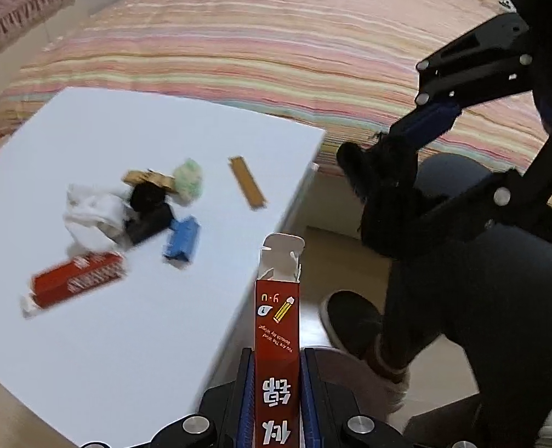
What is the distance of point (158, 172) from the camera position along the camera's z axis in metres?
0.288

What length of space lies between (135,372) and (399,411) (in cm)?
61.1

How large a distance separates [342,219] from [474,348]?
449mm

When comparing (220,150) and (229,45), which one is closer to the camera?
(220,150)

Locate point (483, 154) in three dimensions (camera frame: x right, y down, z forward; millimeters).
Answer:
(355, -134, 499)

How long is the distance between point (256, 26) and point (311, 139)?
21.17 inches

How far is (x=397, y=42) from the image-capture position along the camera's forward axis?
700mm

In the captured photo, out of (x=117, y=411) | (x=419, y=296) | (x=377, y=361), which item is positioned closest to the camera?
(x=117, y=411)

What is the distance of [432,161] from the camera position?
32.7cm

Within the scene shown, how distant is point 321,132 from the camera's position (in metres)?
0.340

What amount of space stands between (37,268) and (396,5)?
123.6 centimetres

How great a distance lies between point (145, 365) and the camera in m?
0.194

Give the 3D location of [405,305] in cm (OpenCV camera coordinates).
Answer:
(16.1, 9.7, 38.7)

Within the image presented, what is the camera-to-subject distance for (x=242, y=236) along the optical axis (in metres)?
0.257

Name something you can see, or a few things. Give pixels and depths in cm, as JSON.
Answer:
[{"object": "tan strip", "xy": [248, 182], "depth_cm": 28.8}, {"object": "blue box", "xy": [182, 238], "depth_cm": 24.4}, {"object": "red box", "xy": [277, 346], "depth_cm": 10.7}, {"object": "red carton", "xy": [77, 280], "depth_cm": 21.7}, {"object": "white table", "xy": [121, 138], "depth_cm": 33.0}, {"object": "green wad", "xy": [189, 178], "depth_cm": 27.4}]

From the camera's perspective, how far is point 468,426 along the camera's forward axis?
1.032 feet

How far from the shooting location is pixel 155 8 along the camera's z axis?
83.2 centimetres

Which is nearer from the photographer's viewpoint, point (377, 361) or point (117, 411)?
point (117, 411)
